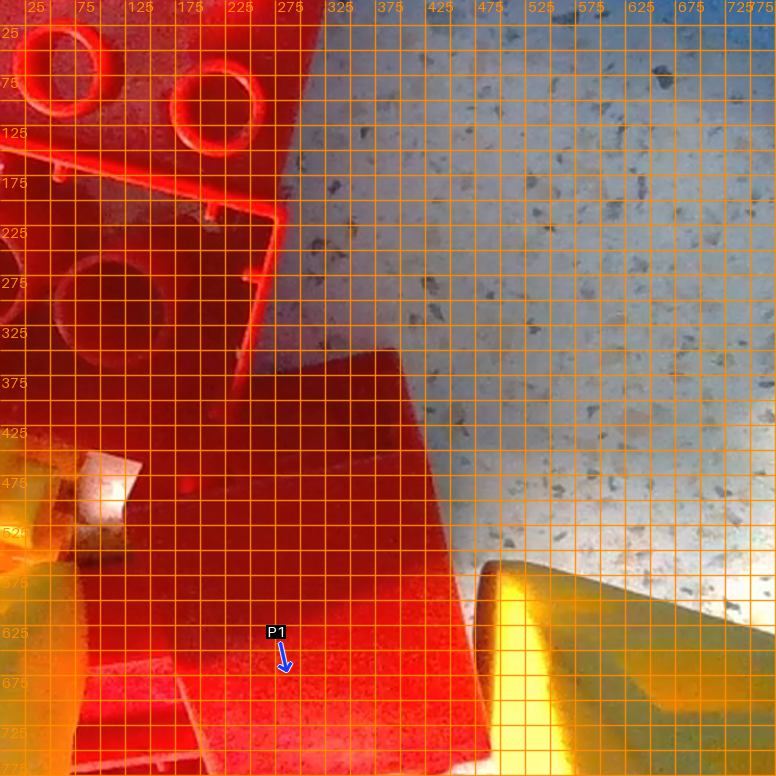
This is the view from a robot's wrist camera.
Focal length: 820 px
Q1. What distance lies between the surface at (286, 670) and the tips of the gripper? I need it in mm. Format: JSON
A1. {"estimate_mm": 8}

